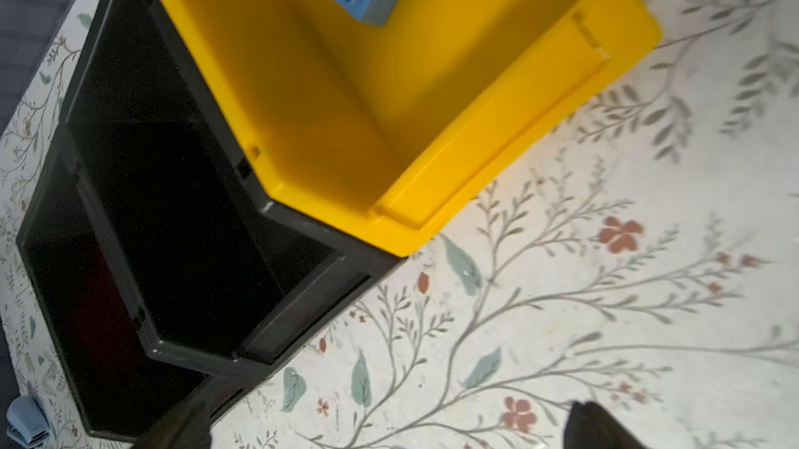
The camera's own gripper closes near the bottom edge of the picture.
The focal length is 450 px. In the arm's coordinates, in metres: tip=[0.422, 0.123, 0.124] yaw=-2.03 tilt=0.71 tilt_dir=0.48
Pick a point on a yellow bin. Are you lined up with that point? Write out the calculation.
Yellow bin: at (378, 120)
Spot straight below the gripper: (547, 286)
Error right in the picture ≈ -0.082 m
Error up in the picture ≈ 0.067 m
Picture right, in the arm's axes = (cos(yaw), sin(yaw)) = (cos(-2.03), sin(-2.03)) = (-0.443, -0.896)
Picture up, in the arm's axes = (-sin(yaw), cos(yaw)) = (0.896, -0.443)
Move = error right × picture right + error up × picture up = -0.082 × (-0.443, -0.896) + 0.067 × (0.896, -0.443) = (0.096, 0.044) m
Target = tip + move = (0.422, 0.123) + (0.096, 0.044) = (0.518, 0.167) m
Distance to move = √(0.096² + 0.044²) = 0.106 m
Lined up (within 0.02 m)? 0.106 ≥ 0.02, so no
